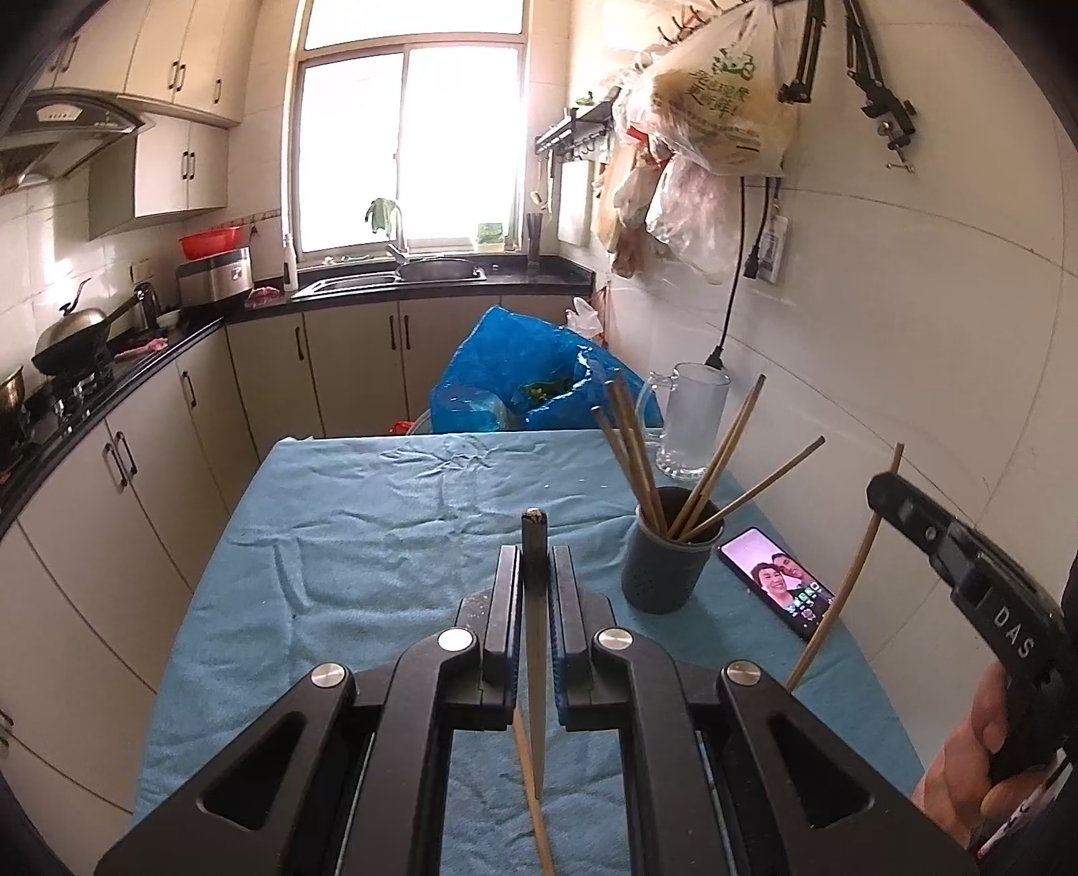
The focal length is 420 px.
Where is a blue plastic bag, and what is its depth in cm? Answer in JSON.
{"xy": [522, 372], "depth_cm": 88.9}
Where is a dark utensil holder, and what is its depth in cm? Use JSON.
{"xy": [660, 573], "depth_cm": 34.6}
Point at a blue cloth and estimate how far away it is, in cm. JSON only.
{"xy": [354, 546], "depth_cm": 42.3}
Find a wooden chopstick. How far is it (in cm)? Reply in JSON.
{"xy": [746, 497], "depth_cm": 32.7}
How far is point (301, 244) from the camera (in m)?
1.675
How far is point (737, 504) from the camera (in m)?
0.333
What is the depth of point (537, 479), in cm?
55.4
